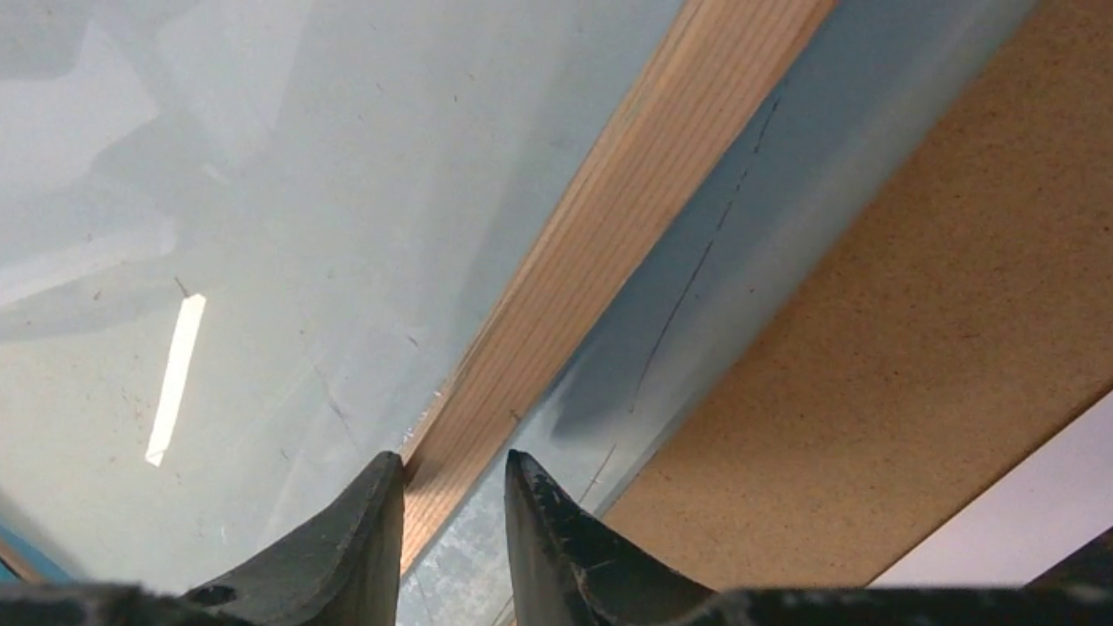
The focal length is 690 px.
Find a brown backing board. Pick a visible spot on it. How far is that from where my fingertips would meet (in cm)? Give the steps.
Where the fingertips would meet: pixel (454, 464), depth ≈ 14.9 cm
Brown backing board: pixel (941, 349), depth ≈ 10.8 cm
Ahead = object depth - fingertip depth = 10.8 - 14.9 = -4.1 cm
Right of the fingertips ≈ 7.7 cm
Down from the fingertips ≈ -2.3 cm
Straight-line distance = √(ahead² + right² + down²) = √((-4.1)² + 7.7² + (-2.3)²) = 9.0 cm
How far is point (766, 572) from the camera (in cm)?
13.7
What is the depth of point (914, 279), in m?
0.106
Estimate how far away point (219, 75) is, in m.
0.155
